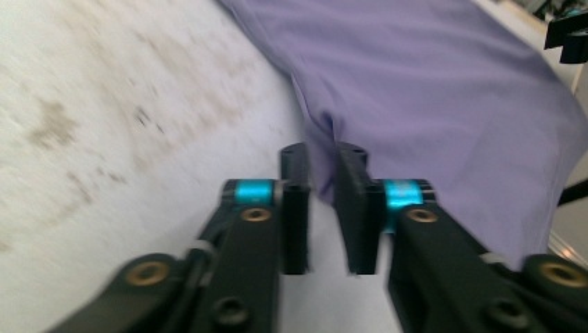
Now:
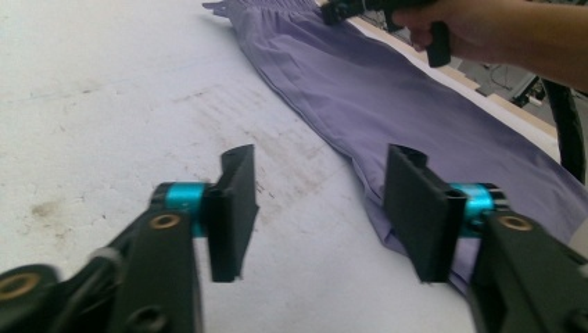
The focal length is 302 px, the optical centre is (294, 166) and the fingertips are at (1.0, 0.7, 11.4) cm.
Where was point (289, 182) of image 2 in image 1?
[192, 109]
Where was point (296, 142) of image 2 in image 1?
[216, 53]
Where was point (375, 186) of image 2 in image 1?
[316, 113]
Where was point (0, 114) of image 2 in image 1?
out of view
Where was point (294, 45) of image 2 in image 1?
out of view
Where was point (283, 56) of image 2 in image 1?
out of view
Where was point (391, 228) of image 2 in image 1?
[330, 178]
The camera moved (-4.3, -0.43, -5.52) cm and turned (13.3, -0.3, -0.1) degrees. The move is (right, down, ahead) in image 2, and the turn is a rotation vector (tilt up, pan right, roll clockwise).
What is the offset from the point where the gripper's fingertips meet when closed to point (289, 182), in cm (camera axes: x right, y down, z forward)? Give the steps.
Same point in image 1: (192, 109)
Lens distortion: small
Corrected for the turn = (192, 109) rotated by (-13.3, 0.3, 0.1) degrees = (195, 180)
Shift in x = 195 - 289 = -94 px
Pixels from centre = 195 - 294 = -99 px
Depth = (focal length * move right - pixels from centre * move ahead) / shift = (302 * (-4.3) - (-99) * (-5.52)) / (-94) = (-1298.6 - 546.48) / (-94) = -1845.08 / (-94) = 19.6 cm
Right of the camera = (x - centre x) * depth / focal length = (289 - 294) * 19.6 / 302 = -0.3 cm
Down from the camera = (y - centre y) * depth / focal length = (182 - 166) * 19.6 / 302 = 1.0 cm
Offset = (right, down, depth) - fingertips = (-0.3, 1.0, 19.6) - (1.0, 0.7, 11.4) = (-1.3, 0.3, 8.2) cm
Would the fingertips close on that exact spot? no
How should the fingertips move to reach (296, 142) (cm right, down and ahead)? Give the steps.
Same point in image 1: (216, 53)
Lens distortion: small
Corrected for the turn = (216, 53) rotated by (-13.3, 0.3, 0.1) degrees = (222, 128)
Shift in x = 222 - 296 = -74 px
Pixels from centre = 222 - 294 = -72 px
Depth = (focal length * move right - pixels from centre * move ahead) / shift = (302 * (-4.3) - (-72) * (-5.52)) / (-74) = (-1298.6 - 397.44) / (-74) = -1696.04 / (-74) = 22.9 cm
Right of the camera = (x - centre x) * depth / focal length = (296 - 294) * 22.9 / 302 = 0.2 cm
Down from the camera = (y - centre y) * depth / focal length = (142 - 166) * 22.9 / 302 = -1.8 cm
Offset = (right, down, depth) - fingertips = (0.2, -1.8, 22.9) - (1.0, 0.7, 11.4) = (-0.8, -2.5, 11.5) cm
Would the fingertips close on that exact spot? no
